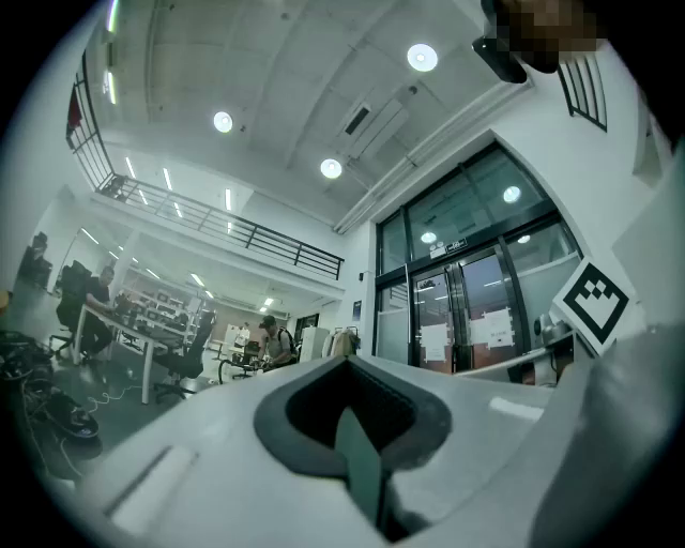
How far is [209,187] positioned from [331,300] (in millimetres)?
5745

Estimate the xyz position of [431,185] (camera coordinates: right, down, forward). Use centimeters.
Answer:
(190.8, -192.9, 295.5)

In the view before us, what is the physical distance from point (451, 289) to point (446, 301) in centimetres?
18.6

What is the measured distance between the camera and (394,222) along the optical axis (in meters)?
3.850

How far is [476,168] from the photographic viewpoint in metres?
2.152

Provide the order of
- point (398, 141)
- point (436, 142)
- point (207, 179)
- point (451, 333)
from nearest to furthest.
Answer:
point (451, 333) < point (436, 142) < point (398, 141) < point (207, 179)

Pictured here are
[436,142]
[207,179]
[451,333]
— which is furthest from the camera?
[207,179]

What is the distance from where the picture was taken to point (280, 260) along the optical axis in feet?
11.442

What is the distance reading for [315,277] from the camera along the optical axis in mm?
3837

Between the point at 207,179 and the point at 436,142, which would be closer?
the point at 436,142

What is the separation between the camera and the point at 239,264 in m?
3.050

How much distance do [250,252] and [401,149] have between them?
4.287 meters

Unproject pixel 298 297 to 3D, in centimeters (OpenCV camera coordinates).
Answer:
(-139.5, 68.4, 483.0)

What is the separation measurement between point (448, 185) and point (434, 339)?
9.627 ft

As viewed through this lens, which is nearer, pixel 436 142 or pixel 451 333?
pixel 451 333

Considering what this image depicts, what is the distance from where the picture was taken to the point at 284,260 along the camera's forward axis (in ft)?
12.704

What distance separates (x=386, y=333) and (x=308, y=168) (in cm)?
480.0

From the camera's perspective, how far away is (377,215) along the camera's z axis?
396.8 centimetres

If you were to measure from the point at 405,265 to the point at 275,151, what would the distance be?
4605 millimetres

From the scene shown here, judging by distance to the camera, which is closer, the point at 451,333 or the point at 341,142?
the point at 451,333

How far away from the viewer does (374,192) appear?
3619 millimetres

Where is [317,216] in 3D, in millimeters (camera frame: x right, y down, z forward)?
(-782, -1756, 4650)

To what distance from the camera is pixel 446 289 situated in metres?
2.164
